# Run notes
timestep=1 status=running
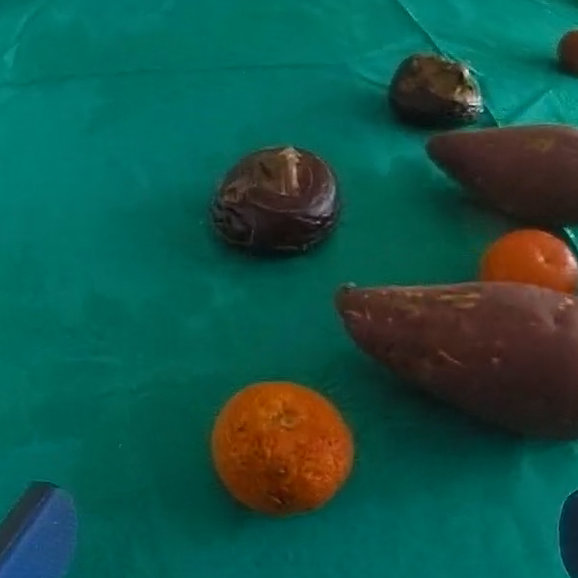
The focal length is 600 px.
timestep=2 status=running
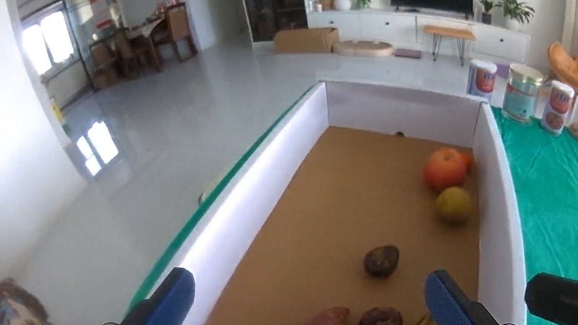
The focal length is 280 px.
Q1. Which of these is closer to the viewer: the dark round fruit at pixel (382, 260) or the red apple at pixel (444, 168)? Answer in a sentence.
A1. I'd say the dark round fruit.

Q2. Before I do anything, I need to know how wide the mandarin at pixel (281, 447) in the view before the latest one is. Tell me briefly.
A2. Approximately 32mm.

